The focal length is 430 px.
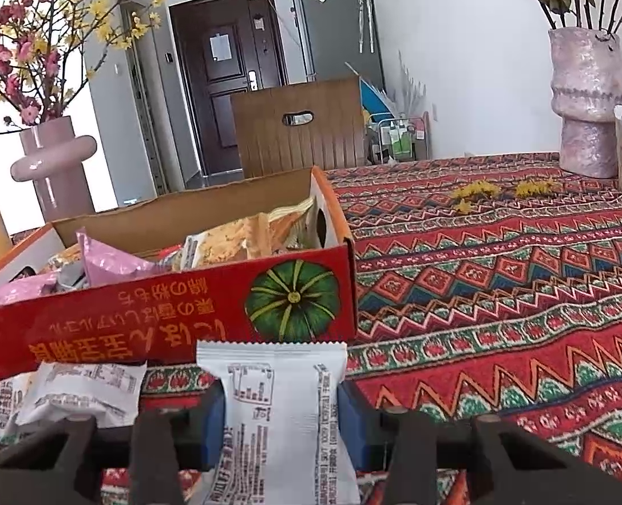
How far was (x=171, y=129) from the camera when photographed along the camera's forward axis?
3821 millimetres

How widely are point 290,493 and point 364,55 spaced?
319.1 cm

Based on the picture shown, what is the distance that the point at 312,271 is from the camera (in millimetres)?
249

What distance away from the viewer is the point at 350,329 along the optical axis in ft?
0.884

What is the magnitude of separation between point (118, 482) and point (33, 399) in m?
0.084

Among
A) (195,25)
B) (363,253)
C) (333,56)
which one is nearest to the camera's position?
(363,253)

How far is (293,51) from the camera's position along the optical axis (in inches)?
170.42

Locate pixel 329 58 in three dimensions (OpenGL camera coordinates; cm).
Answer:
(14.9, 143.0, -290.9)

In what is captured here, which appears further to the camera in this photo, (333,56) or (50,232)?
(333,56)

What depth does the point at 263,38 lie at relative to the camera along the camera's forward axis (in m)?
4.354

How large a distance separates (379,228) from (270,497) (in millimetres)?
380

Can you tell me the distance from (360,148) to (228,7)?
3.943 meters

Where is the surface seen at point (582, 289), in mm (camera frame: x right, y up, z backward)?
(215, -24, -286)

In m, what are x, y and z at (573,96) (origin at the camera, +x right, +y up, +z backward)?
(0.407, 0.250, -0.538)

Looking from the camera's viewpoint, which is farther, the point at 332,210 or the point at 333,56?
the point at 333,56

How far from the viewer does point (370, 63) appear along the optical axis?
2900 millimetres

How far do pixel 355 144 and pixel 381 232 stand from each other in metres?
0.859

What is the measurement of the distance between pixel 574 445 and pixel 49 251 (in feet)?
1.676

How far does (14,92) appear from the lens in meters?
0.448

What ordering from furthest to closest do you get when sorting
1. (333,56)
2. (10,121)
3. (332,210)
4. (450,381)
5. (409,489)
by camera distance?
(333,56) → (10,121) → (332,210) → (450,381) → (409,489)

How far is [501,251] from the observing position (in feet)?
1.203

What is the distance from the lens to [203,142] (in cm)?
472.7
